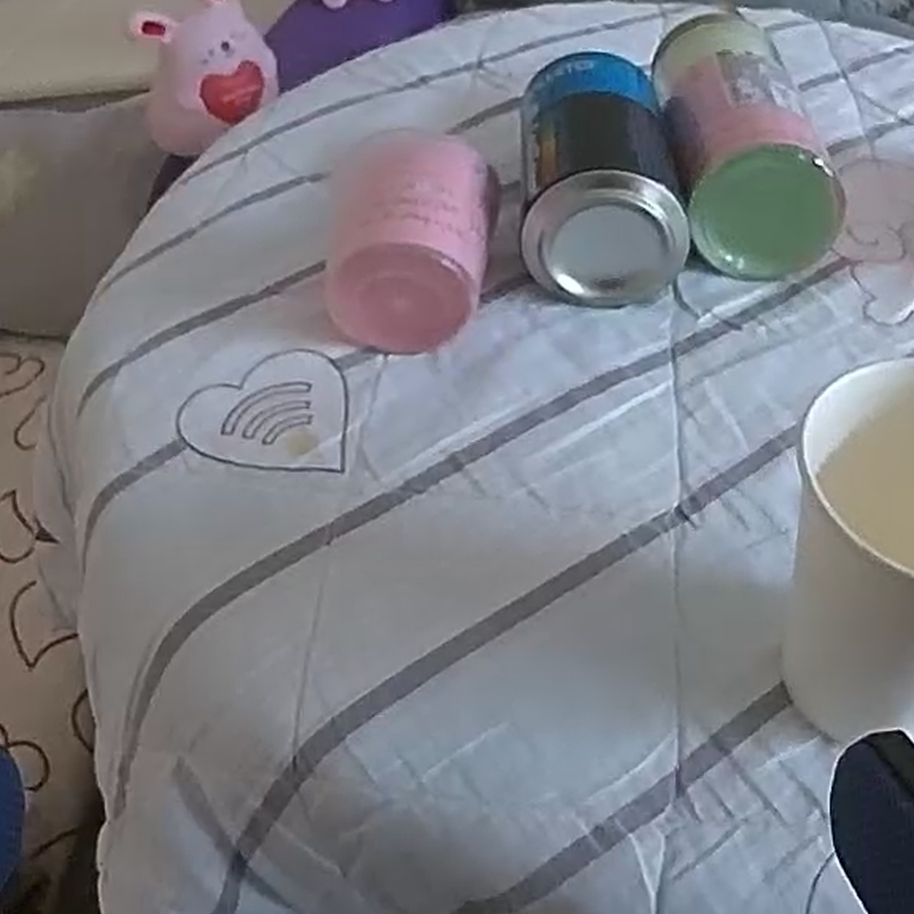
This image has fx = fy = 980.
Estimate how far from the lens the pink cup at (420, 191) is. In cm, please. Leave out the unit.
35.0
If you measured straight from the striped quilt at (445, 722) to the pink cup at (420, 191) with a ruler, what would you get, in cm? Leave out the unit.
19.1
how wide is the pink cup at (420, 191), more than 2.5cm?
Yep
